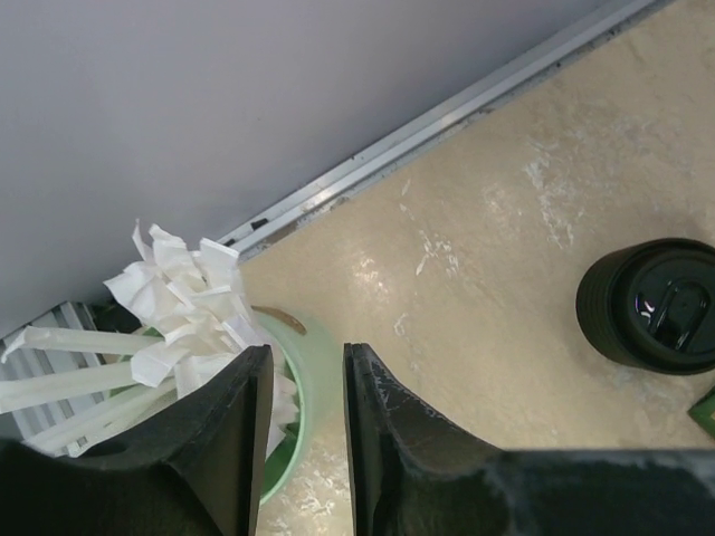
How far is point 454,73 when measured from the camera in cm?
39.1

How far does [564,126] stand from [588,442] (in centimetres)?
24.3

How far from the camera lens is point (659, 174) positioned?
1.235ft

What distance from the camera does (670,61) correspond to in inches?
15.14

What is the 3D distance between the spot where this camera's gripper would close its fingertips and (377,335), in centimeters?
23.7

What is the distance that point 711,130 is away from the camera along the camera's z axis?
377mm

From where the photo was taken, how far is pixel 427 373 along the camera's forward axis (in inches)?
14.77

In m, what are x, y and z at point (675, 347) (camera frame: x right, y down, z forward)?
(0.196, 0.049, 0.303)

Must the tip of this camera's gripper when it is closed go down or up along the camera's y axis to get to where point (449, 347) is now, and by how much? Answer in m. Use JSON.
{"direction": "down", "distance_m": 0.036}

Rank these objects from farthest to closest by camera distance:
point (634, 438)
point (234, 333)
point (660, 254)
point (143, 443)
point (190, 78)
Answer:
point (634, 438)
point (660, 254)
point (190, 78)
point (234, 333)
point (143, 443)

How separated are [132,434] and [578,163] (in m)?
0.386

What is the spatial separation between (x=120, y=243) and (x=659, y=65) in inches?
17.37

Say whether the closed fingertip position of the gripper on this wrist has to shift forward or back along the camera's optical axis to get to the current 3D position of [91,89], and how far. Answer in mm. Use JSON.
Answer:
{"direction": "forward", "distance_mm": 59}

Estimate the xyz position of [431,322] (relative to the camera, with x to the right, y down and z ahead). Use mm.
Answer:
(58, 42, 379)

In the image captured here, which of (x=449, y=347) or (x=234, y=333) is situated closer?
(x=234, y=333)

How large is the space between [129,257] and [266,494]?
0.247m

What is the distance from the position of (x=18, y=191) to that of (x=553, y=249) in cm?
35.6

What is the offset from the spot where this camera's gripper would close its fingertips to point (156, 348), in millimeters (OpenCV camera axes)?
(-57, 3, 21)

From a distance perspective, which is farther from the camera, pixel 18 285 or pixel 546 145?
pixel 546 145

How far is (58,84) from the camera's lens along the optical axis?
0.639 ft

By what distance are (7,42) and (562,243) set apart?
35.9 cm

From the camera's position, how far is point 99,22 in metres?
0.180

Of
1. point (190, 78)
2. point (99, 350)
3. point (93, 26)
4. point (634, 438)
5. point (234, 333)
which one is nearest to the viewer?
point (234, 333)

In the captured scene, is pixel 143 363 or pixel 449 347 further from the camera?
pixel 449 347

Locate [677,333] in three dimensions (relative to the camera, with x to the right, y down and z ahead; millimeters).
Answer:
(198, 41, 305)

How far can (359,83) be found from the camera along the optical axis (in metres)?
0.331

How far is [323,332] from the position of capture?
0.378m
